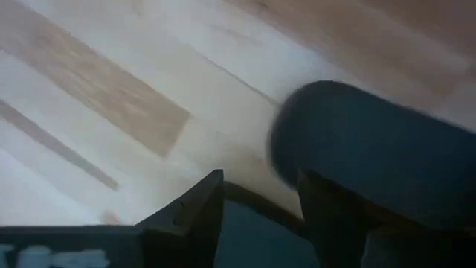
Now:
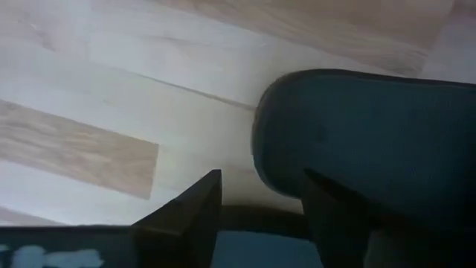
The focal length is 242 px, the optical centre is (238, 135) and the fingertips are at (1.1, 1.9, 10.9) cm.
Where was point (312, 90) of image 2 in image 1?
[332, 100]
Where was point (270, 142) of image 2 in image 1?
[286, 135]
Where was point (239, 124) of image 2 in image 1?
[262, 116]
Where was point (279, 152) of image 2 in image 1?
[291, 147]
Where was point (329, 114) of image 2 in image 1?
[343, 125]
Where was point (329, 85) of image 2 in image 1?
[347, 100]
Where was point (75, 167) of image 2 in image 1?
[115, 112]
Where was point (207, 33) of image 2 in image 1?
[259, 34]
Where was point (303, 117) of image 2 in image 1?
[319, 121]
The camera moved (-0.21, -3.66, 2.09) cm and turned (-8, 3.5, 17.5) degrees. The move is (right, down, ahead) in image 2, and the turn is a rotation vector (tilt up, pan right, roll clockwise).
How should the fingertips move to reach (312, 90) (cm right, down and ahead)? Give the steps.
Same point in image 1: (332, 100)
Lens distortion: small
Corrected for the turn = (332, 100) rotated by (8, -3.5, -17.5) degrees = (299, 41)
Parallax in y = 41 − 90 = -49 px
Pixels from centre = 41 − 135 = -94 px
Depth = (focal length × move down − pixels from centre × move ahead) ÷ parallax = (242 × (-3.66) − (-94) × 2.09) ÷ (-49) = (-885.72 − (-196.46)) ÷ (-49) = -689.26 ÷ (-49) = 14.1 cm
Right of the camera = (x − centre x) × depth ÷ focal length = (312 − 238) × 14.1 ÷ 242 = 4.3 cm
Down from the camera = (y − centre y) × depth ÷ focal length = (90 − 135) × 14.1 ÷ 242 = -2.6 cm
From the fingertips = (right, down, depth) − fingertips = (4.3, -2.6, 14.1) − (1.1, 1.9, 10.9) = (3.2, -4.5, 3.2) cm
Would the fingertips close on that exact spot? no
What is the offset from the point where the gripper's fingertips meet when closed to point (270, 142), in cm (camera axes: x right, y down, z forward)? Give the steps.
Same point in image 1: (286, 135)
Lens distortion: small
Corrected for the turn = (286, 135) rotated by (8, -3.5, -17.5) degrees = (264, 89)
Parallax in y = 89 − 142 = -53 px
Pixels from centre = 89 − 135 = -46 px
Depth = (focal length × move down − pixels from centre × move ahead) ÷ parallax = (242 × (-3.66) − (-46) × 2.09) ÷ (-53) = (-885.72 − (-96.14)) ÷ (-53) = -789.58 ÷ (-53) = 14.9 cm
Right of the camera = (x − centre x) × depth ÷ focal length = (270 − 238) × 14.9 ÷ 242 = 2.0 cm
Down from the camera = (y − centre y) × depth ÷ focal length = (142 − 135) × 14.9 ÷ 242 = 0.4 cm
From the fingertips = (right, down, depth) − fingertips = (2.0, 0.4, 14.9) − (1.1, 1.9, 10.9) = (0.9, -1.5, 4.0) cm
Would the fingertips close on that exact spot? no
